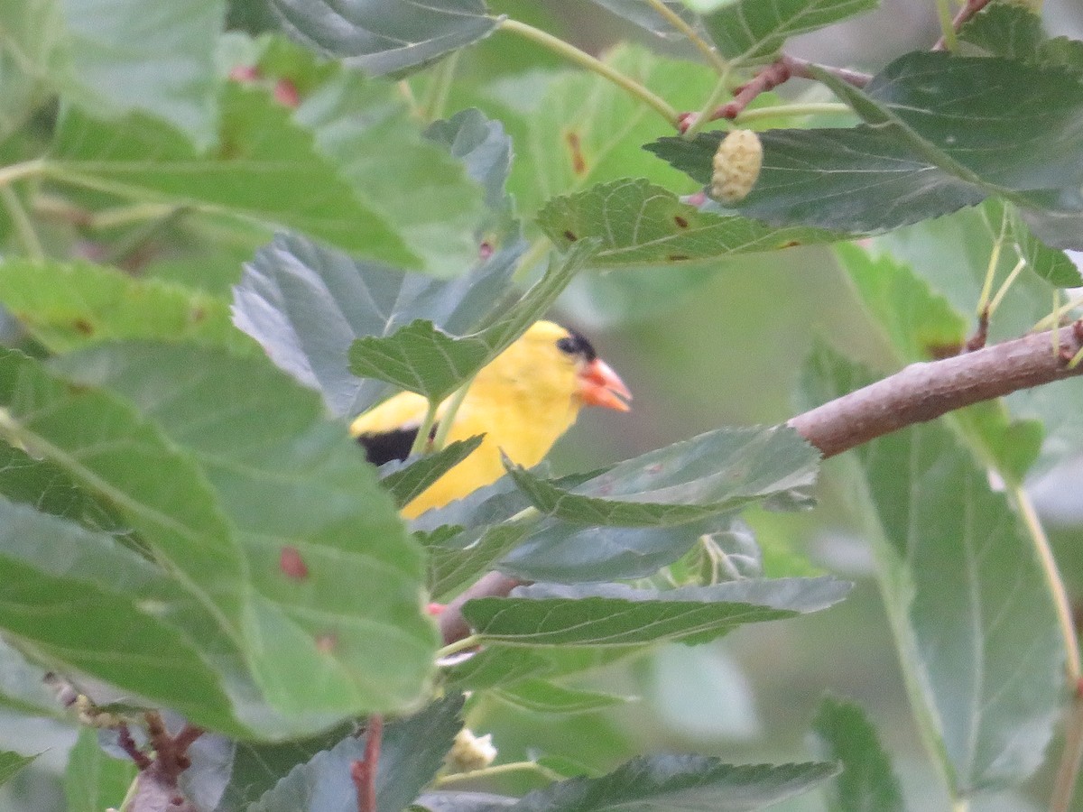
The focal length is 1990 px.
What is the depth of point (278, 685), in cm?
34.7
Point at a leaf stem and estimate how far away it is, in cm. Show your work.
Pixel: (592, 65)
Endpoints: (505, 17), (675, 113)
Size in pixels = √((675 − 505)² + (113 − 17)²) = 195 px
Actual size ≈ 4.5 cm
Depth = focal length × actual size / size in pixels = 1990 × 4.5 / 195 = 45.9 cm
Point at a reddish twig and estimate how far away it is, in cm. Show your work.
Pixel: (772, 82)
Endpoints: (677, 119), (867, 74)
Size in pixels = √((867 − 677)² + (119 − 74)²) = 195 px
Actual size ≈ 4.4 cm
Depth = focal length × actual size / size in pixels = 1990 × 4.4 / 195 = 44.9 cm
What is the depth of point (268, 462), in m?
0.346
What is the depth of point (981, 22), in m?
0.446
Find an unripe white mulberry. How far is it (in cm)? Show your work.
Pixel: (735, 166)
Endpoints: (724, 202), (748, 130)
Size in pixels = √((748 − 724)² + (202 − 130)²) = 76 px
Actual size ≈ 1.7 cm
Depth = focal length × actual size / size in pixels = 1990 × 1.7 / 76 = 44.5 cm
